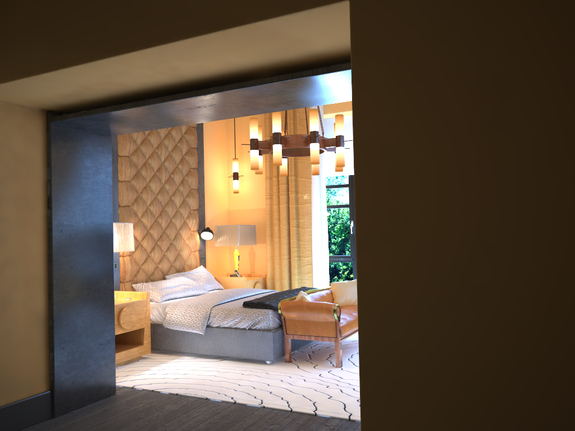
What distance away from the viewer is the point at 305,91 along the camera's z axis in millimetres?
2962

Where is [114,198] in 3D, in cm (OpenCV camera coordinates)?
(-198, -31, 570)

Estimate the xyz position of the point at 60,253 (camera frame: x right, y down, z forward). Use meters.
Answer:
(-1.65, 0.20, 3.62)

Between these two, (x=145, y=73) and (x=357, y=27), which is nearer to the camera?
(x=357, y=27)

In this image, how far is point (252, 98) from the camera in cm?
308

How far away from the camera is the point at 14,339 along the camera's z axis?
10.9ft

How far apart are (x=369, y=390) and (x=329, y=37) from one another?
5.30 ft

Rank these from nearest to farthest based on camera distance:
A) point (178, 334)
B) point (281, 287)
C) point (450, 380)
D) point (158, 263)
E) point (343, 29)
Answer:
point (450, 380) < point (343, 29) < point (178, 334) < point (158, 263) < point (281, 287)

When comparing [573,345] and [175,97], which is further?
[175,97]

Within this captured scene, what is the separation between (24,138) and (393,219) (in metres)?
2.75

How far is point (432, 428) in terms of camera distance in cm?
185

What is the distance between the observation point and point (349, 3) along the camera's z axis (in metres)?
2.01

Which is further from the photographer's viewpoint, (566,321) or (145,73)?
(145,73)

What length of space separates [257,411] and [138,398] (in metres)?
1.01

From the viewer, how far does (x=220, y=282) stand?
23.5ft

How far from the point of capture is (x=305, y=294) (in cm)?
510

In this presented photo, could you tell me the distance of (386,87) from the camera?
194cm

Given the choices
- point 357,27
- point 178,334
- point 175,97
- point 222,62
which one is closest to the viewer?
point 357,27

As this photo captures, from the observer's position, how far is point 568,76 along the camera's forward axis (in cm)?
167

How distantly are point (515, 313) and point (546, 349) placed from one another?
5.9 inches

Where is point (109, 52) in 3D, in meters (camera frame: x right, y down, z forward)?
(-0.92, -0.90, 2.58)

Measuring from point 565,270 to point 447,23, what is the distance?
97 centimetres

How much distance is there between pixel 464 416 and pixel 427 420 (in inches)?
5.3
